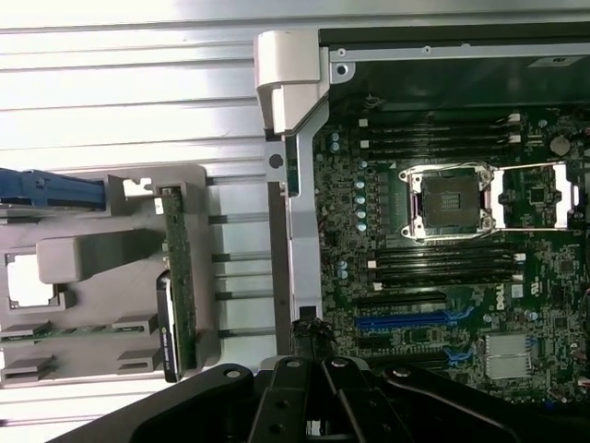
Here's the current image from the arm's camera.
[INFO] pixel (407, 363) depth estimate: 0.366 m
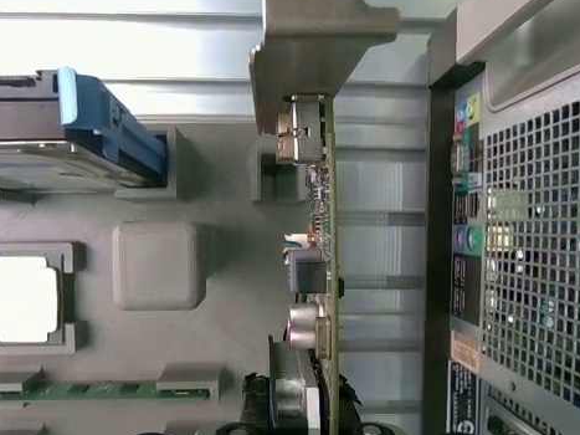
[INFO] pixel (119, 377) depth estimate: 0.290 m
